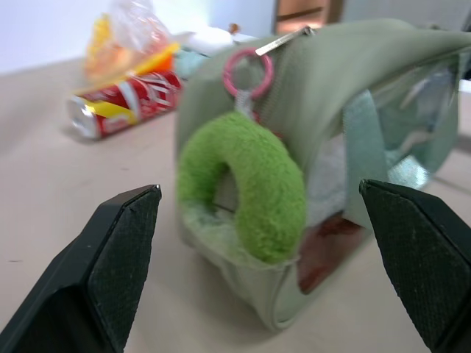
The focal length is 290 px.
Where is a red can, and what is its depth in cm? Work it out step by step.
Pixel: (101, 112)
Edge pixels: (120, 81), (133, 124)
Size in the image = √((133 − 120)² + (124 − 81)²) = 45 px
Actual size ≈ 5.3 cm
Distance from the camera = focal length × actual size ÷ size in the image = 290 × 5.3 ÷ 45 = 34.2 cm
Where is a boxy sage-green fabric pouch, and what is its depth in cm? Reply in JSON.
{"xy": [362, 95], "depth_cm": 13.0}
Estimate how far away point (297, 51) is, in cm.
13.3
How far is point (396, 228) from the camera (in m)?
0.081
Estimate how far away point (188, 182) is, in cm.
13.2
